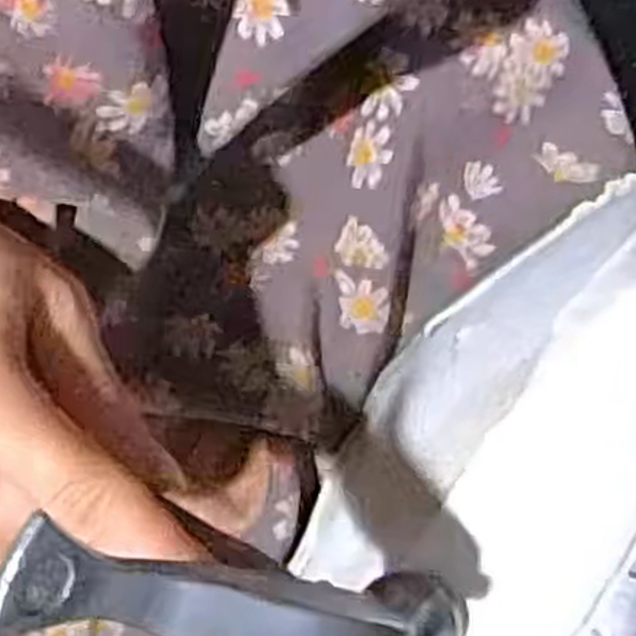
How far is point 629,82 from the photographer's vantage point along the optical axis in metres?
0.357

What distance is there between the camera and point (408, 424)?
0.309 metres

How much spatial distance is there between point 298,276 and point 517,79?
95mm

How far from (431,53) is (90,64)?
128 millimetres

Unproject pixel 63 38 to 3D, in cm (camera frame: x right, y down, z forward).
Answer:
(-6.2, -6.8, 24.4)

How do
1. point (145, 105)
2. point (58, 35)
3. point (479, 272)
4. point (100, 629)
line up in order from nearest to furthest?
point (58, 35)
point (145, 105)
point (100, 629)
point (479, 272)

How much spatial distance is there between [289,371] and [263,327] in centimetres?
2.1

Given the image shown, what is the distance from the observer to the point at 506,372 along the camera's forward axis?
28.4cm

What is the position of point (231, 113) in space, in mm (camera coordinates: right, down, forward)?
(-25, -58, 291)

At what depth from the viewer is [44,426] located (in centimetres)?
21.9

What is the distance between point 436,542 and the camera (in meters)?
0.272

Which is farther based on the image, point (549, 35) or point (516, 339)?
point (549, 35)

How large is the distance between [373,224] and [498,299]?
0.049 m

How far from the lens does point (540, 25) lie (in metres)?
0.346

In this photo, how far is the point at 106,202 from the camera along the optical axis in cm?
25.7

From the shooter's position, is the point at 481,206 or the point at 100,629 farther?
the point at 481,206

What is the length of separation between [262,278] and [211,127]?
0.234 ft

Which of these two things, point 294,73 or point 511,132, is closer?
point 294,73

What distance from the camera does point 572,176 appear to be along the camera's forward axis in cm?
35.4

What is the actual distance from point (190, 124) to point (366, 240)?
73mm

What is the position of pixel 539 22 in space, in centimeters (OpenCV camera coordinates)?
(7.0, -9.5, 34.6)

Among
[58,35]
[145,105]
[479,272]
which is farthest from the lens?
[479,272]

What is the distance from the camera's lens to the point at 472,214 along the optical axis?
0.352 metres
